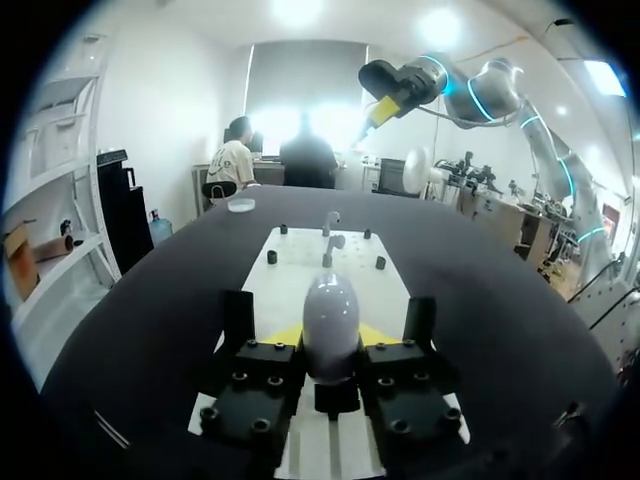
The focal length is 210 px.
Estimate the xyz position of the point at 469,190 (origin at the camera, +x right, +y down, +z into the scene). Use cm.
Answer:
(139.1, -54.0, 171.1)

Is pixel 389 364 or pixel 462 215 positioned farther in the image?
pixel 462 215

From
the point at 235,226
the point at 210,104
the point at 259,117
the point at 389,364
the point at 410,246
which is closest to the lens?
the point at 389,364

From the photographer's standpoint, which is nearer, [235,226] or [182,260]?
[182,260]

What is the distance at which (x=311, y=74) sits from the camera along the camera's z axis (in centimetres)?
206.4

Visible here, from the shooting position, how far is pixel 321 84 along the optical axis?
2129mm

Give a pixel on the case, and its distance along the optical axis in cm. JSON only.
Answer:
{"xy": [330, 309], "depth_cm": 8.0}

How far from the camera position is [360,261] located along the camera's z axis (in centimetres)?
24.4

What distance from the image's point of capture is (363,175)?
222.6 centimetres

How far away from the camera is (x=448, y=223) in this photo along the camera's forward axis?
1.453 ft

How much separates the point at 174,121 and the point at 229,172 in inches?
40.38

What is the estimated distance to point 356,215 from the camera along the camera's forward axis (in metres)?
0.420

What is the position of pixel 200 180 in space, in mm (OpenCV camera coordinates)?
(-1498, -746, 2032)

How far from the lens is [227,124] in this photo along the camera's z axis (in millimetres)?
2363

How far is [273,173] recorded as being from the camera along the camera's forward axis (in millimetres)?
2060

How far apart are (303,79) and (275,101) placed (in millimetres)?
475

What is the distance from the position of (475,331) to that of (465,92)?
421 millimetres

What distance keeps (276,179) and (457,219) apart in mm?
1921
